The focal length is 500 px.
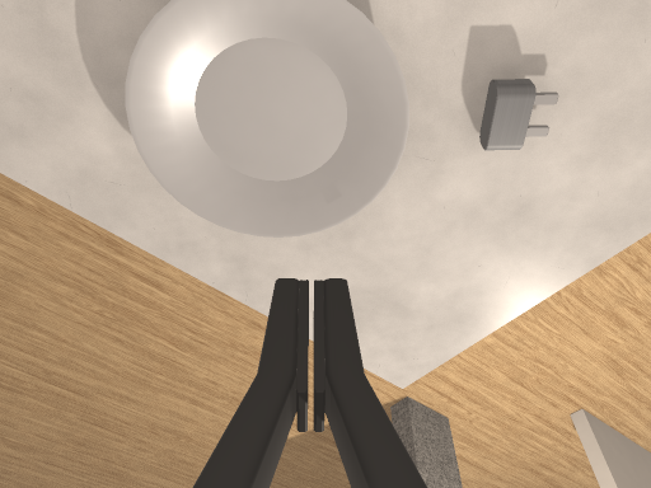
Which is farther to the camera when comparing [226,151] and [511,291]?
[511,291]

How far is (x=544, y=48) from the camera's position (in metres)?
0.301

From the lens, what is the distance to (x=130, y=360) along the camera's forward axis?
69.19 inches

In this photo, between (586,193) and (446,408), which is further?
(446,408)

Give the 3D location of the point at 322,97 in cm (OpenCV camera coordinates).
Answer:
(-0.2, -9.3, 31.7)

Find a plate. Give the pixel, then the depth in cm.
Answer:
[267,111], 32.3 cm

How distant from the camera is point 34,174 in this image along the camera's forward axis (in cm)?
35.9

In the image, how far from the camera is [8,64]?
309mm

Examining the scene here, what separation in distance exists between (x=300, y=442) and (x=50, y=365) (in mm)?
1021

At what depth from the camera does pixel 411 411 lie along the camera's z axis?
1.837 meters

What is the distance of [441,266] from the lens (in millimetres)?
413

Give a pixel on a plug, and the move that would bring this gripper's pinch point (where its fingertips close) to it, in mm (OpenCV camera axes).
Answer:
(511, 113), offset (118, -93, 194)

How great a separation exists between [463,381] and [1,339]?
63.77 inches

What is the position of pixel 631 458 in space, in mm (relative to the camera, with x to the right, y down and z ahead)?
(1192, 835, 1943)

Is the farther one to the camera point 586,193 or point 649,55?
point 586,193

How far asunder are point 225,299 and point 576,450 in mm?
1657

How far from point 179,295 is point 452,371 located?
984 millimetres

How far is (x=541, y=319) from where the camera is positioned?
1.611m

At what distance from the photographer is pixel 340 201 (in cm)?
35.3
